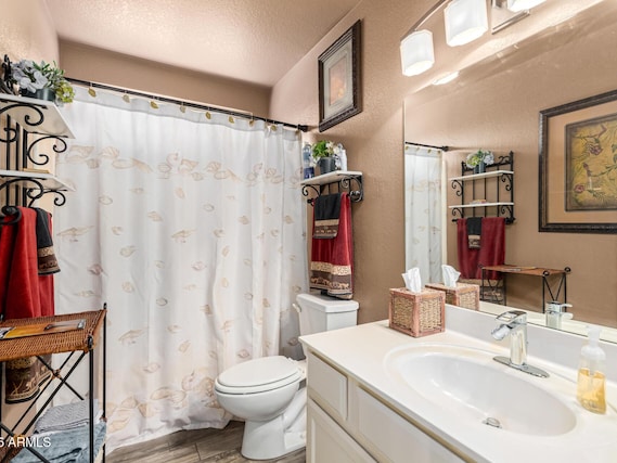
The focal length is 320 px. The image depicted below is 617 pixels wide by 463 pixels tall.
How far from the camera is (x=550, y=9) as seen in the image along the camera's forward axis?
98 cm

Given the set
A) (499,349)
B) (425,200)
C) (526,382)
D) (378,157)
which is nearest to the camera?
(526,382)

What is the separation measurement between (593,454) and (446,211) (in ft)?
3.00

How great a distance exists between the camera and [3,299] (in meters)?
1.19

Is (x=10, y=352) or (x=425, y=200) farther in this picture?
(x=425, y=200)

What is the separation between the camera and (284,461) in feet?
5.71

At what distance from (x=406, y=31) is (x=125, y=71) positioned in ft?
6.80

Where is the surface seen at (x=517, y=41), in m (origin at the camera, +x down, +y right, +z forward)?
(-0.64, 0.70, 1.06)

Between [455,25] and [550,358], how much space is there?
45.3 inches

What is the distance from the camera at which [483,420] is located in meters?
0.89

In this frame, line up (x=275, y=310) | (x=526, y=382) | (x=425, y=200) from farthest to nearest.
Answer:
(x=275, y=310)
(x=425, y=200)
(x=526, y=382)

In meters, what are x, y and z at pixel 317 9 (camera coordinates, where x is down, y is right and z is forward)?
(-1.30, 0.05, 1.89)

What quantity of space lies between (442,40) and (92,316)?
180 centimetres

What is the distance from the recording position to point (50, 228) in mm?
1452

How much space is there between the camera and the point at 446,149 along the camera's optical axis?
1.33m

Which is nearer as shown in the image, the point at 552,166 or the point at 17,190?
the point at 552,166

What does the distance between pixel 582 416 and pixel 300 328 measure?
1580 millimetres

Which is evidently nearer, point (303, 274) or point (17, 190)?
point (17, 190)

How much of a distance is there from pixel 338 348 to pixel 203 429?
150 cm

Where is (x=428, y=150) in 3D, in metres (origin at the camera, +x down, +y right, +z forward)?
(-0.36, 0.54, 1.41)

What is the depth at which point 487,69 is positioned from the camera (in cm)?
116

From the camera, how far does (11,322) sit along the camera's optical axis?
1148mm

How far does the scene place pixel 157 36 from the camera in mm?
2169
